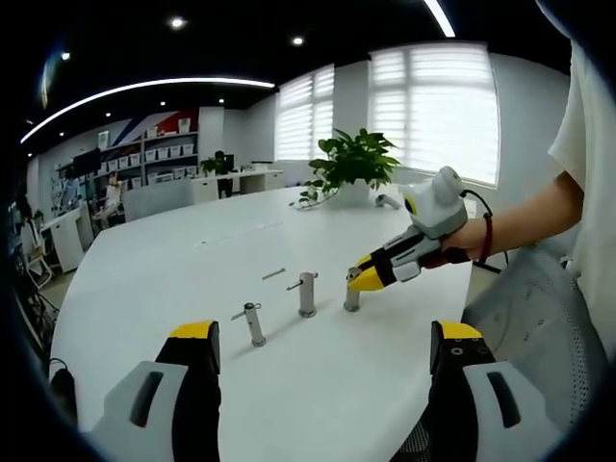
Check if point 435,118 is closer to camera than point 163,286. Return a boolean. false
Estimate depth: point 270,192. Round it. 1.2 m
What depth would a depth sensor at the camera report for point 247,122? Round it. 4.8 m
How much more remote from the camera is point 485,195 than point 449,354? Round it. 1.6 m
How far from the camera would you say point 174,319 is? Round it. 0.2 m
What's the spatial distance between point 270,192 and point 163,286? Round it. 1.0 m
